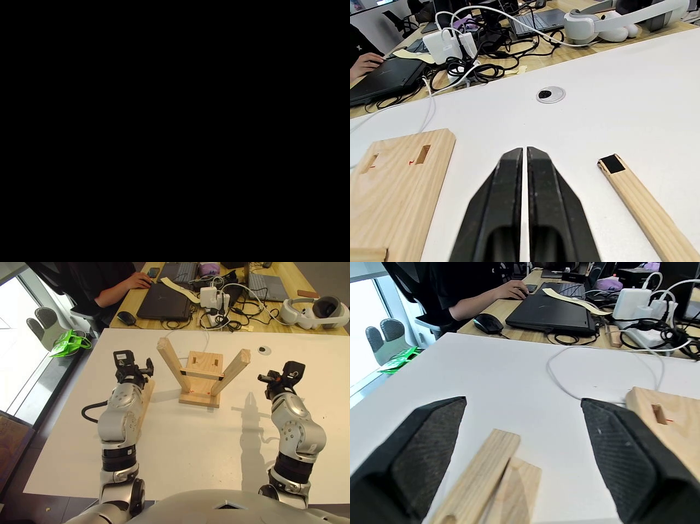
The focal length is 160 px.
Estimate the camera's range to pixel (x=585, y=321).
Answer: It's about 48.1 centimeters away.
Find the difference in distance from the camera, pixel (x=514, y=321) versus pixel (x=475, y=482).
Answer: Roughly 32.2 centimeters farther from the camera.
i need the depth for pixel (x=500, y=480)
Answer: 16.4 centimeters or so.
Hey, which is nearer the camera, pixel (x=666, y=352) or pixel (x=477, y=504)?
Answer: Pixel (x=477, y=504) is the nearer one.
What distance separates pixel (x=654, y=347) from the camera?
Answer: The depth is 38.8 centimeters.
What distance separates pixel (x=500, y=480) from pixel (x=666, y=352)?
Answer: Just about 46.8 centimeters.
